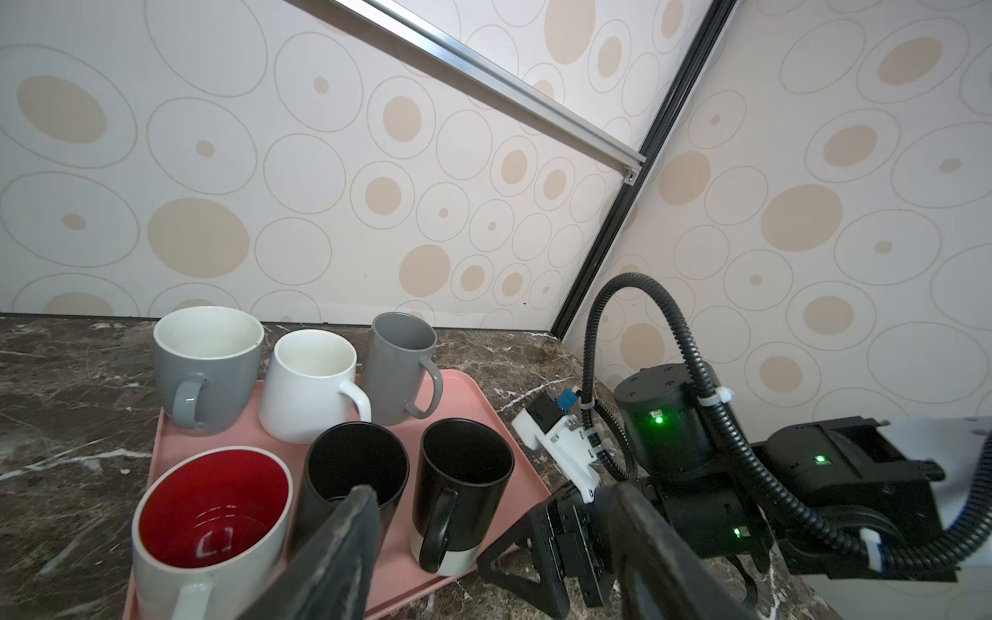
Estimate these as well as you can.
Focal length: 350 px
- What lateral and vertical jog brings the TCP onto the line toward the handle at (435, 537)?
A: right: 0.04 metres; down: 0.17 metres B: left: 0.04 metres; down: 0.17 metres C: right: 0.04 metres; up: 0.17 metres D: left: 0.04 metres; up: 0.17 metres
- B
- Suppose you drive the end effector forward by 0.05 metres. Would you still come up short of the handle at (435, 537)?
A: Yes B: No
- A
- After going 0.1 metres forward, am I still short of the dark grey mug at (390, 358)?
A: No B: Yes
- B
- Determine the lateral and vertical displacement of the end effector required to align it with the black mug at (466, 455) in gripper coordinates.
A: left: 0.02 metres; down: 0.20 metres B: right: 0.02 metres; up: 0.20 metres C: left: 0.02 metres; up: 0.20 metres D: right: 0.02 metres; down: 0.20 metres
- A
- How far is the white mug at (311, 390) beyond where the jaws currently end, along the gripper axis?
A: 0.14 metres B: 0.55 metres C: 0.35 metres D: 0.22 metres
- D
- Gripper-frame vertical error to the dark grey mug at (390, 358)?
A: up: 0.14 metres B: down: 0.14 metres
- B
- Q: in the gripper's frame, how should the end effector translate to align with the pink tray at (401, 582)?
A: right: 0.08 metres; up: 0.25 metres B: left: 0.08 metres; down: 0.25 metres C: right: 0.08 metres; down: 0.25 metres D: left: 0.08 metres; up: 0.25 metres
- B
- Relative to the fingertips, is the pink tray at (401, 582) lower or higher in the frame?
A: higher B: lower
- B
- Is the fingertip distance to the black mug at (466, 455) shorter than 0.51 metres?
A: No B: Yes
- B
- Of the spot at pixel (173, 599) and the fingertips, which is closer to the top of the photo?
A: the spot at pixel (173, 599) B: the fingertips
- B
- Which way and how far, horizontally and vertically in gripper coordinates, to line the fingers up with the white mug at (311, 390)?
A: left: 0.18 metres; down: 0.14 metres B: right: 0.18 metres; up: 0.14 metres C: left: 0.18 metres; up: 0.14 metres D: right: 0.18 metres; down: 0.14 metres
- A
